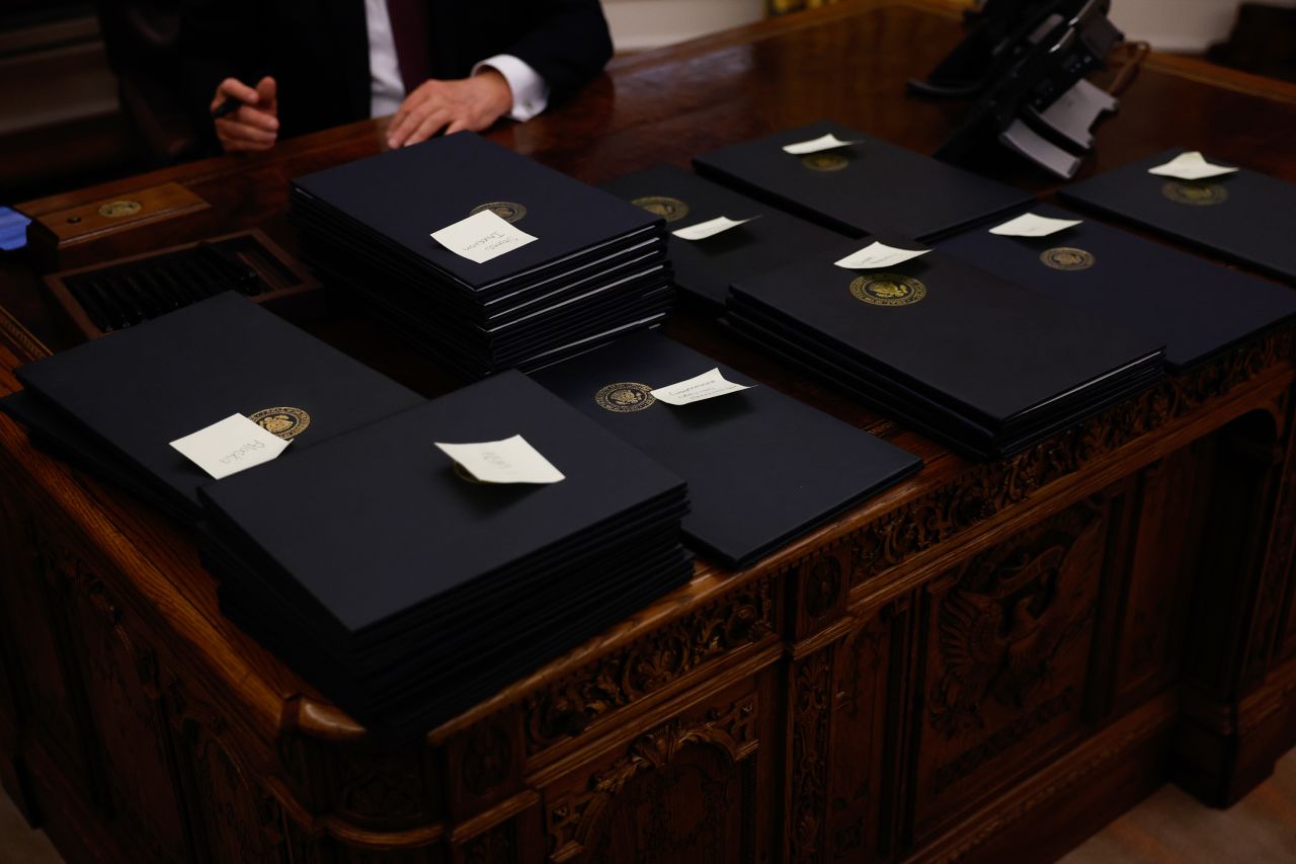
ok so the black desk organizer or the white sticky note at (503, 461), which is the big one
The black desk organizer.
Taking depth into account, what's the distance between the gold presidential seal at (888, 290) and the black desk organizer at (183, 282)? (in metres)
0.68 metres.
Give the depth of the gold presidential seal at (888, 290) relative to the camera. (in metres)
2.02 metres.
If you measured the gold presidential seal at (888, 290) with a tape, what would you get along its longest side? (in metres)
0.07 metres.
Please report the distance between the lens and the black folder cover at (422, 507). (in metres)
1.60 metres.
